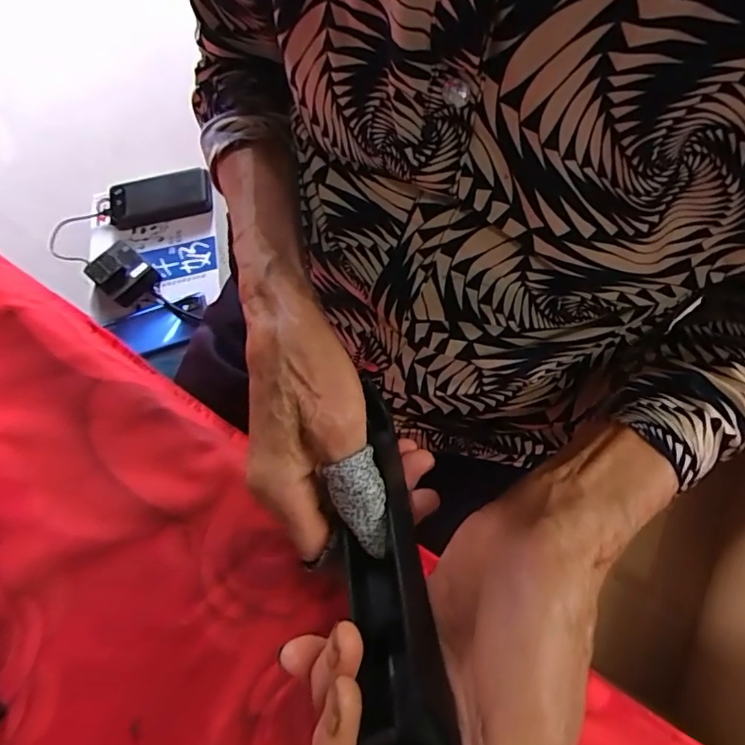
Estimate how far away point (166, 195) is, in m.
0.789
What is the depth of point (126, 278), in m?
0.718
